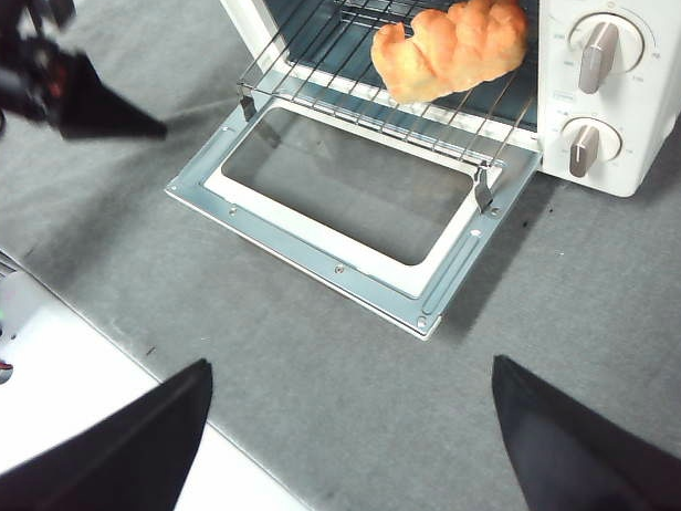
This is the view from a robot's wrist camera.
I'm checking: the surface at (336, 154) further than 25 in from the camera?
No.
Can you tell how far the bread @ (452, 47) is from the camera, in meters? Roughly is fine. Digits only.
0.33
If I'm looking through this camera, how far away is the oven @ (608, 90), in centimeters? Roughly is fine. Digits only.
28
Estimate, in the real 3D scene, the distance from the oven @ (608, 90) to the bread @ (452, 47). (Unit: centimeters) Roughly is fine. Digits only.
11
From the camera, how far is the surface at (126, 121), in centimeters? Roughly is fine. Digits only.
46
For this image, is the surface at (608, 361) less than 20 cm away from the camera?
No.
